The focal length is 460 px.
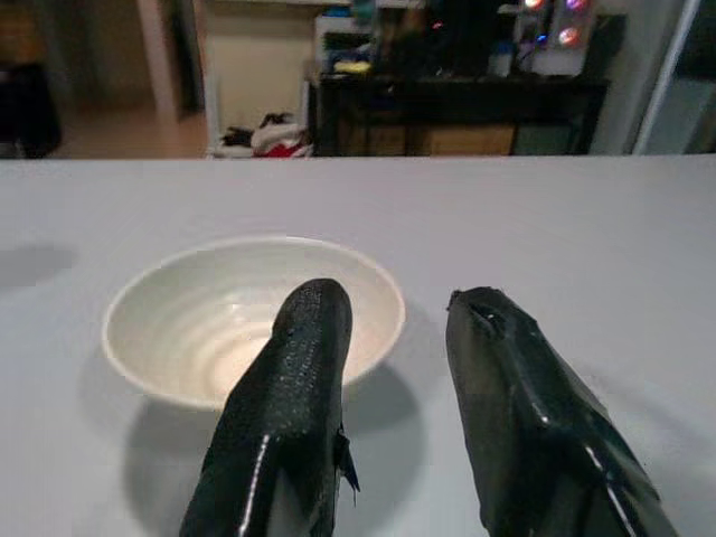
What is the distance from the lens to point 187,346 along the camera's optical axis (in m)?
0.259

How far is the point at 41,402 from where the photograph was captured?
0.253 meters

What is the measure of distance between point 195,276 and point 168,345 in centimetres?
4.7

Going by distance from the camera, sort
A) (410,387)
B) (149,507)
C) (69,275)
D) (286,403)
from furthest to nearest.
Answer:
(69,275) > (410,387) > (149,507) > (286,403)

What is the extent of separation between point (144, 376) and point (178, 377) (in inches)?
0.99

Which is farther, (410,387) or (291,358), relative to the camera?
(410,387)

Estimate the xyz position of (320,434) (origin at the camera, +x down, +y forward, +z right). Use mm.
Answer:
(22, 60, -6)

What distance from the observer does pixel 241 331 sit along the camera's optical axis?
28.5 centimetres

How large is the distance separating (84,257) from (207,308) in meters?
0.204

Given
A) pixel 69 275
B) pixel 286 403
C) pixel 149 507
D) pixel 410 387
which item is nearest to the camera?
pixel 286 403

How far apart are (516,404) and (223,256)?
24.8 cm

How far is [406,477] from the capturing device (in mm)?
224

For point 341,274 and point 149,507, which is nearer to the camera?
point 149,507

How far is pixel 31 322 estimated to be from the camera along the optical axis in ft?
1.043

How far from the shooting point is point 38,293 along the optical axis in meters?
0.352

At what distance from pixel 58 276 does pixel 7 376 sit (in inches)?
4.97

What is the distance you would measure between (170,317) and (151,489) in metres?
0.089

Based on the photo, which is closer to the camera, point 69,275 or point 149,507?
point 149,507

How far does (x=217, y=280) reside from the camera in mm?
283

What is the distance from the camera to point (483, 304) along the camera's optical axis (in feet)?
0.274

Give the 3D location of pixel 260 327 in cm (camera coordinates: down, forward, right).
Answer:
(3.7, 29.0, -6.6)

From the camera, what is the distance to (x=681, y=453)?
0.245 m

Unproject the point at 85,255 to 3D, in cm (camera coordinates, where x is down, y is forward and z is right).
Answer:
(-1.3, 40.8, -25.1)
